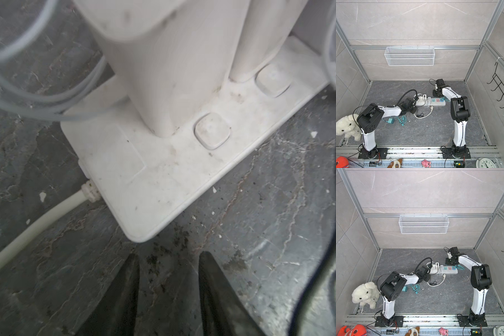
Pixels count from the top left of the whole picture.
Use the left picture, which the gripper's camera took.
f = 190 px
the white plug @ [171, 72] to the point at [212, 243] straight line: 3.6 inches
spatial distance the point at [50, 134] to the point at [190, 187]: 4.3 inches
additional distance the point at [190, 187] beyond the white plug @ [171, 72]: 1.3 inches
distance from camera to the point at [212, 243]: 4.4 inches
shallower of the point at [166, 166] and the point at [50, 134]: the point at [166, 166]
the point at [206, 304] or the point at [95, 221] in front: the point at [206, 304]
the point at [328, 325] distance from viewpoint: 3.9 inches
